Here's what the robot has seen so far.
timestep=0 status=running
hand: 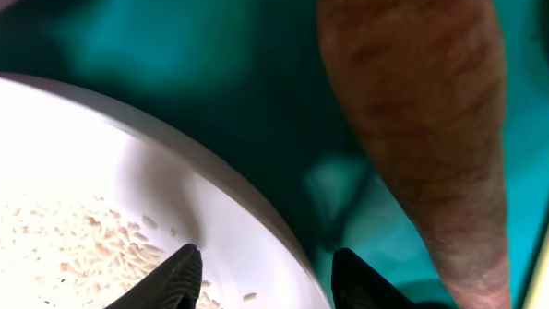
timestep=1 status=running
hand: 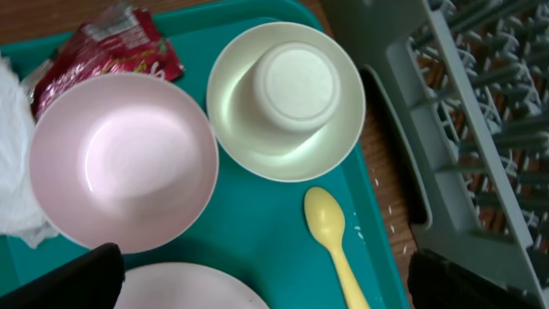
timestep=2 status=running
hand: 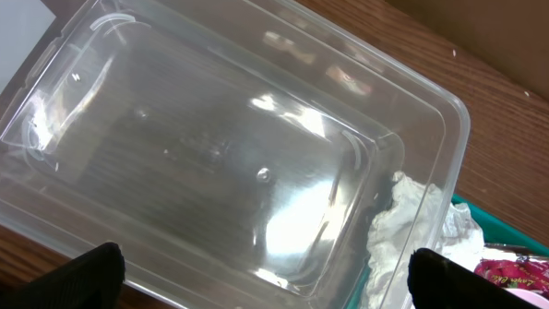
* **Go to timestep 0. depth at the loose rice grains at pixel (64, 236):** 10cm
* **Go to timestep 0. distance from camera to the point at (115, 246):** 10cm
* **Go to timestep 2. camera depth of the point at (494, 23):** 29cm
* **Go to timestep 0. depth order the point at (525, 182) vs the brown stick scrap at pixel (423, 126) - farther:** the point at (525, 182)
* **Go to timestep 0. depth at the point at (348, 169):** 9cm
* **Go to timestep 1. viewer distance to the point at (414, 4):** 20cm
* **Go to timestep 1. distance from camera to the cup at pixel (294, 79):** 18cm
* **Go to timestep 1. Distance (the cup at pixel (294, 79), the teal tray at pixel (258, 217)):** 13cm
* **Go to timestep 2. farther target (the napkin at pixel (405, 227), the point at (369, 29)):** the point at (369, 29)
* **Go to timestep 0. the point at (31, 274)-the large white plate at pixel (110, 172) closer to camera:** the large white plate at pixel (110, 172)
